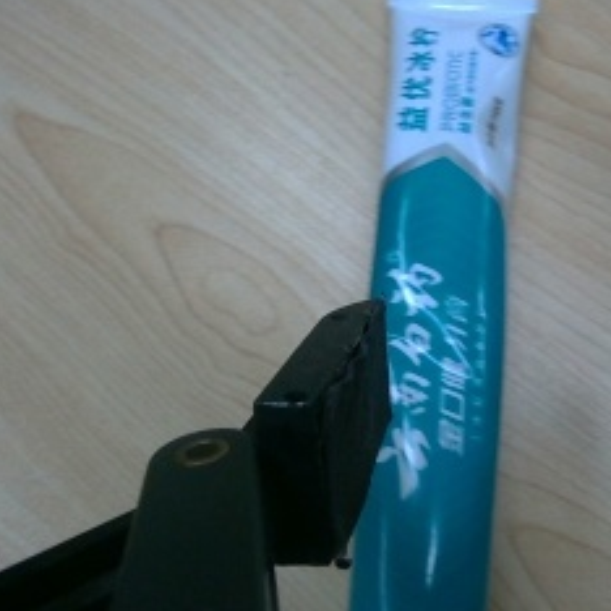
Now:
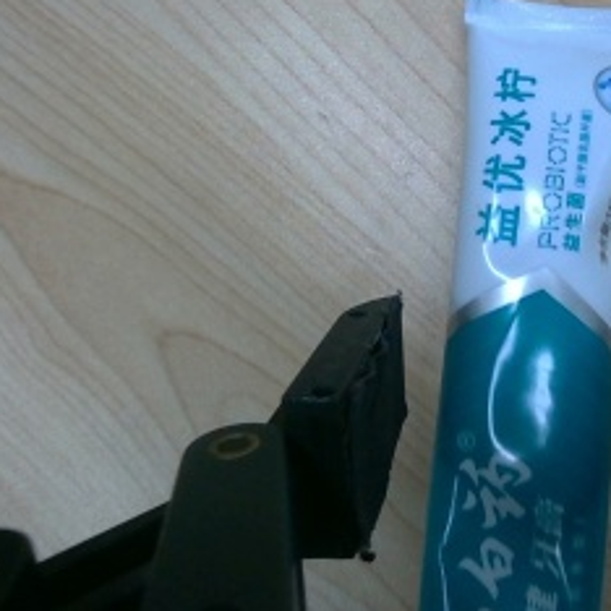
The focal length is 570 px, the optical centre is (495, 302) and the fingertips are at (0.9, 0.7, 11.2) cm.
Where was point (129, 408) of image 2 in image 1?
[132, 282]
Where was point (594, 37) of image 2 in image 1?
[477, 11]
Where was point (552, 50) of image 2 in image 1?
[448, 18]
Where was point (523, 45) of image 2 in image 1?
[428, 17]
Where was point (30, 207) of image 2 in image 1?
[56, 141]
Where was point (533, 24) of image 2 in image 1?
[435, 5]
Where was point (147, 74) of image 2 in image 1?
[152, 48]
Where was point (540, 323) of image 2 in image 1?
[445, 180]
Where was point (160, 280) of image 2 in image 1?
[159, 189]
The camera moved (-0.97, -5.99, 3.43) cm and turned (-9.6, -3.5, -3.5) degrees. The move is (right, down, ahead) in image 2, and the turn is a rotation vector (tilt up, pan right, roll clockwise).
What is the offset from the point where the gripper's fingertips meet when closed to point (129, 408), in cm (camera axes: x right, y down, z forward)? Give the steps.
In image 1: (132, 282)
Lens distortion: small
Corrected for the turn = (132, 282) rotated by (9.6, 3.5, 3.5) degrees = (176, 166)
Parallax in y = 166 - 408 = -242 px
Pixels from centre = 166 - 302 = -136 px
Depth = (focal length × move down - pixels from centre × move ahead) / parallax = (570 × (-5.99) - (-136) × 3.43) / (-242) = (-3414.3 - (-466.48)) / (-242) = -2947.82 / (-242) = 12.2 cm
Right of the camera = (x - centre x) × depth / focal length = (129 - 495) × 12.2 / 570 = -7.8 cm
Down from the camera = (y - centre y) × depth / focal length = (408 - 302) × 12.2 / 570 = 2.3 cm
From the fingertips = (right, down, depth) - fingertips = (-7.8, 2.3, 12.2) - (0.9, 0.7, 11.2) = (-8.7, 1.6, 1.0) cm
Is that point where the fingertips would close? no
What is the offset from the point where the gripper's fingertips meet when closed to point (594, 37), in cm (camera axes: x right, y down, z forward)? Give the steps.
In image 1: (477, 11)
Lens distortion: small
Corrected for the turn = (477, 11) rotated by (9.6, 3.5, 3.5) degrees = (535, -122)
Parallax in y = -122 - 37 = -159 px
Pixels from centre = -122 - 302 = -424 px
Depth = (focal length × move down - pixels from centre × move ahead) / parallax = (570 × (-5.99) - (-424) × 3.43) / (-159) = (-3414.3 - (-1454.32)) / (-159) = -1959.98 / (-159) = 12.3 cm
Right of the camera = (x - centre x) × depth / focal length = (594 - 495) × 12.3 / 570 = 2.1 cm
Down from the camera = (y - centre y) × depth / focal length = (37 - 302) × 12.3 / 570 = -5.7 cm
From the fingertips = (right, down, depth) - fingertips = (2.1, -5.7, 12.3) - (0.9, 0.7, 11.2) = (1.2, -6.4, 1.1) cm
Is that point where the fingertips would close? no
